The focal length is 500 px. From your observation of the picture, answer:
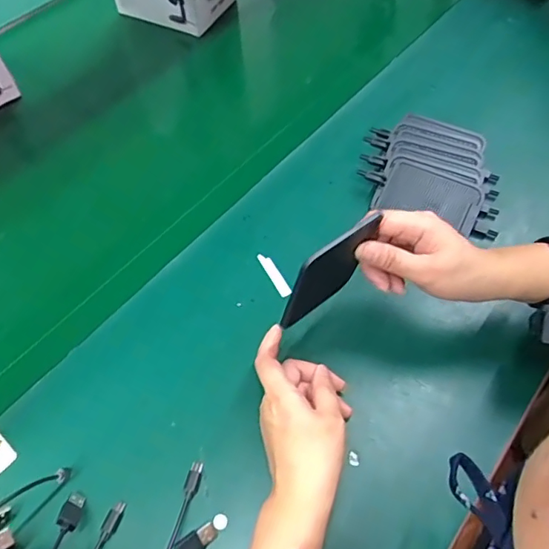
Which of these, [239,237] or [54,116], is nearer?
[239,237]

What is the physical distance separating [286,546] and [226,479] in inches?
3.74

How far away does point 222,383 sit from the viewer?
1.444 feet

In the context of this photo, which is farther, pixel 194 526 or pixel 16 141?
pixel 16 141

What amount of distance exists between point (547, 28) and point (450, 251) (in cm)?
52.6

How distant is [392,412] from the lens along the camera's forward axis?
424 mm

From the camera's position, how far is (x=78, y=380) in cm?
44.3

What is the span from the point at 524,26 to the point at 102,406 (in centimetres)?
73.0

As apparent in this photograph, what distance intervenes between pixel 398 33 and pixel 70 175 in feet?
1.965

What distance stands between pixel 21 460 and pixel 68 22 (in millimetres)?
709

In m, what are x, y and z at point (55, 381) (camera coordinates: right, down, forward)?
(-0.195, 0.095, 0.443)

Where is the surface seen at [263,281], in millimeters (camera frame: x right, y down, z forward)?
(-12, 7, 499)

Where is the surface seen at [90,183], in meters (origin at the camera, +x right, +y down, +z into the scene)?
(-0.276, -0.137, 0.750)

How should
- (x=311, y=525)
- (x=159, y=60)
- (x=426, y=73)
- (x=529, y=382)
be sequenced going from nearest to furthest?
(x=311, y=525) < (x=529, y=382) < (x=426, y=73) < (x=159, y=60)

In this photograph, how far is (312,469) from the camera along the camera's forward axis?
1.119ft

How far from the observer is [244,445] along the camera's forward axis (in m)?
0.414

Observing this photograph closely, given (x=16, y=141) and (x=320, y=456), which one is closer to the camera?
(x=320, y=456)

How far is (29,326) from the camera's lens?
2.370 feet

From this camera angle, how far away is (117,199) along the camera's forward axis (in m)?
0.772

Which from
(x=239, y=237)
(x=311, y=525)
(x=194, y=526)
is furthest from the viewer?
(x=239, y=237)

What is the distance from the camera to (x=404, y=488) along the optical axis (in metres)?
0.394

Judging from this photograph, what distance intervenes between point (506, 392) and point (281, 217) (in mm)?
277

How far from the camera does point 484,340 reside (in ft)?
1.528
